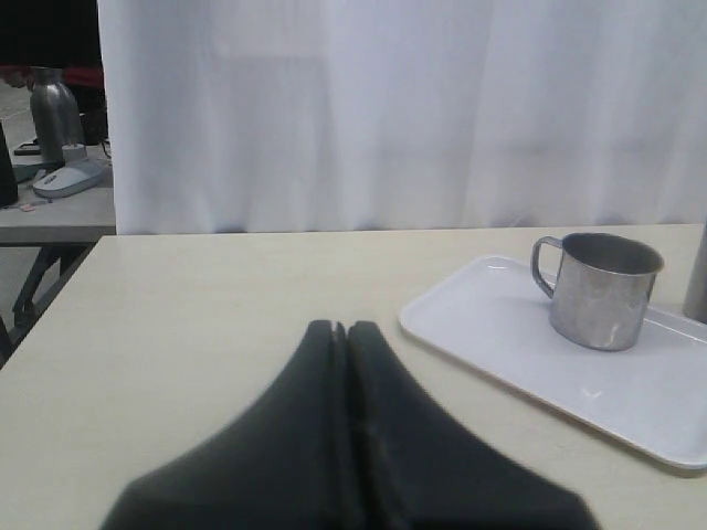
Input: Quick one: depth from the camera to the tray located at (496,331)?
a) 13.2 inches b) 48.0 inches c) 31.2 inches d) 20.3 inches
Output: d
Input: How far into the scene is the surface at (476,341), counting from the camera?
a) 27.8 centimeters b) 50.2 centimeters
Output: b
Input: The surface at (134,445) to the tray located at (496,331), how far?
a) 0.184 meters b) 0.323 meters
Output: b
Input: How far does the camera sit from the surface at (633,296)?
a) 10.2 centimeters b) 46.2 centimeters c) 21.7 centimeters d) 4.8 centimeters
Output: b
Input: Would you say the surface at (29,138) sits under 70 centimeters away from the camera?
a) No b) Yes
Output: a
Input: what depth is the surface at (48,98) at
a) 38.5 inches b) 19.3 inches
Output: a
